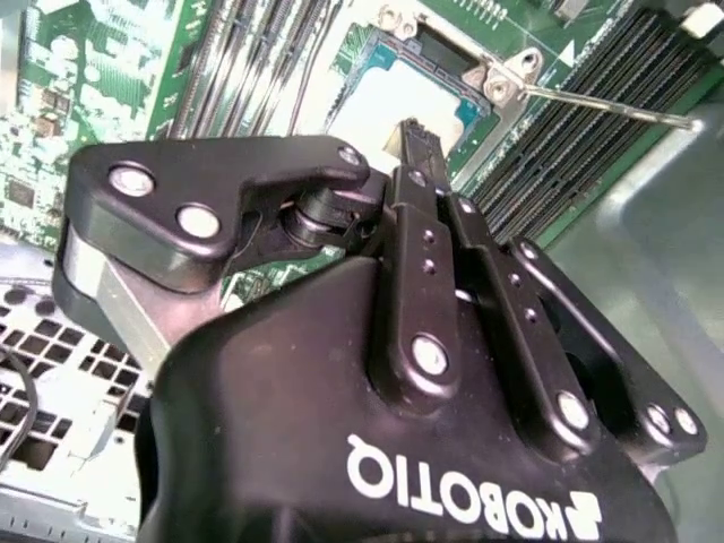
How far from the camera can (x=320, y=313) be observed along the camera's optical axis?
0.077 m

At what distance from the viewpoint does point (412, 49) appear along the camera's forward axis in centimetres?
15.5

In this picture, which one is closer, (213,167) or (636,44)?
(213,167)

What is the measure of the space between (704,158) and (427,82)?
4.09 inches

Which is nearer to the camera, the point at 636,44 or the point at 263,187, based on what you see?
the point at 263,187

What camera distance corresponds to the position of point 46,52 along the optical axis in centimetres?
16.2

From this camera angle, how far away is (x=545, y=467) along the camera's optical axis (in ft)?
0.250

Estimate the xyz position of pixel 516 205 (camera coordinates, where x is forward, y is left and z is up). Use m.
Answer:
(0.183, -0.064, 0.025)

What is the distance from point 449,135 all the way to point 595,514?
131mm

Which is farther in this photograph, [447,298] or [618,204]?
[618,204]

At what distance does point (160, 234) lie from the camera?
0.074m

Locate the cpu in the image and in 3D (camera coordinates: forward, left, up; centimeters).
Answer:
[385,108], at (16.5, -0.9, 5.8)

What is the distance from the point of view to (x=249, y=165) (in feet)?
0.328

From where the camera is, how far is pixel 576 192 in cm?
17.9

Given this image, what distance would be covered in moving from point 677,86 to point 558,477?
0.497ft

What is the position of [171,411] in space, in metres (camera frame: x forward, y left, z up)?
(0.061, 0.026, -0.020)

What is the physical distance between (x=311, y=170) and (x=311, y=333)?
0.051 m

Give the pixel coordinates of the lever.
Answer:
(611, 108)

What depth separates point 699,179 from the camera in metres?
0.159
